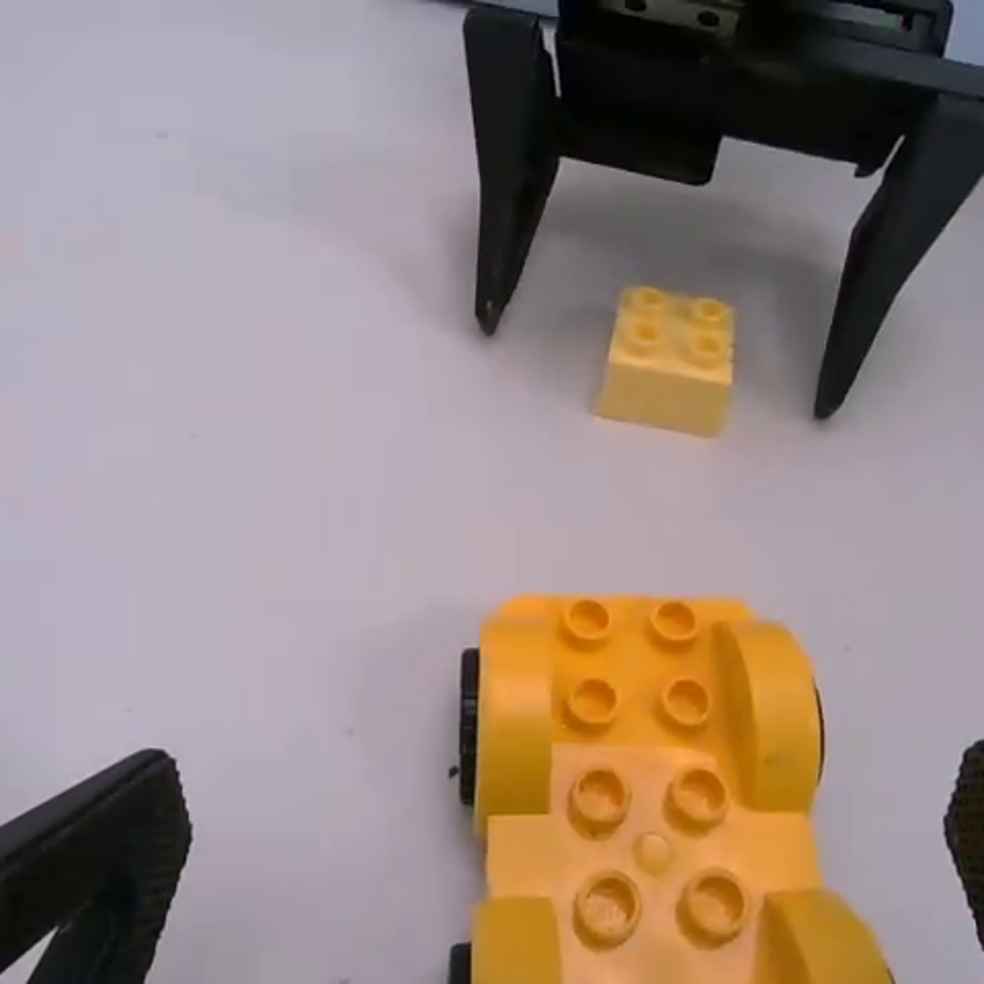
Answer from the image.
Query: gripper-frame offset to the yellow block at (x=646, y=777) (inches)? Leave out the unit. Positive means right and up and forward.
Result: [0.5, -1.0, 1.1]
